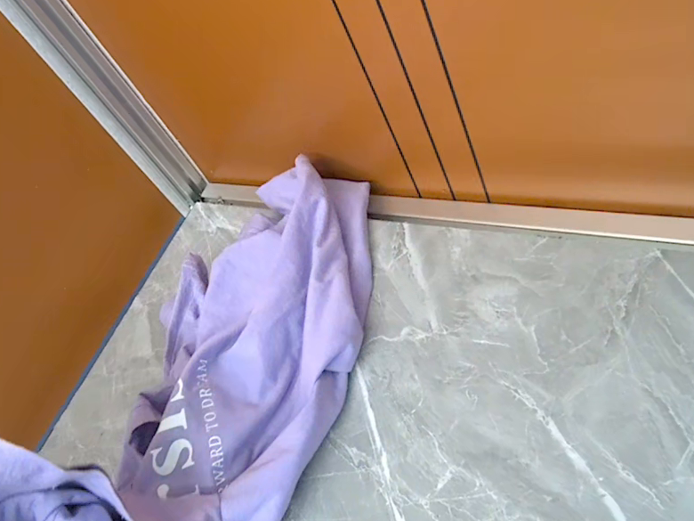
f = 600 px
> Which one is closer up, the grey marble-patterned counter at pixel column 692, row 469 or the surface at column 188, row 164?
grey marble-patterned counter at pixel column 692, row 469
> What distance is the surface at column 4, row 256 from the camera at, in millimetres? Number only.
632
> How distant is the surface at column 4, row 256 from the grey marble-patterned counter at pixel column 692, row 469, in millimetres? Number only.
647
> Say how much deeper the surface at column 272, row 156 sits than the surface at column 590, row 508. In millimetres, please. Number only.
332
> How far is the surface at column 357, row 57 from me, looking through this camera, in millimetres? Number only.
507
